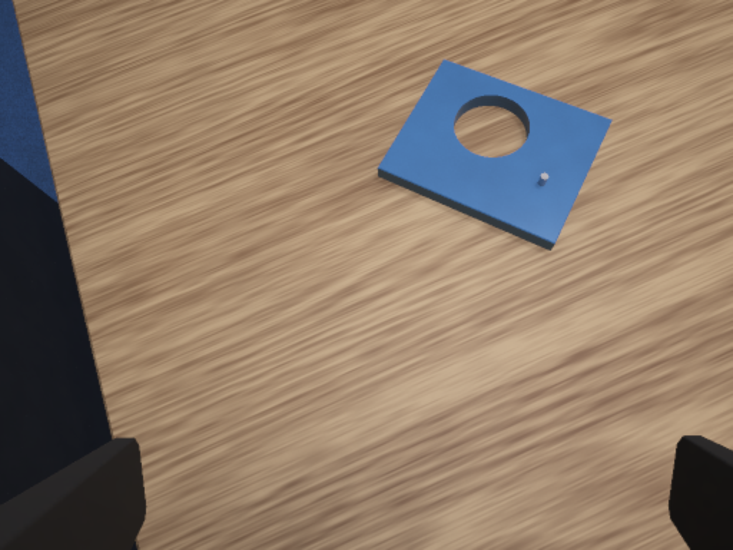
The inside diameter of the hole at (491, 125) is 42 mm.
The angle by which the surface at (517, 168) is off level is 0 degrees.
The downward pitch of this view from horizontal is 68 degrees.
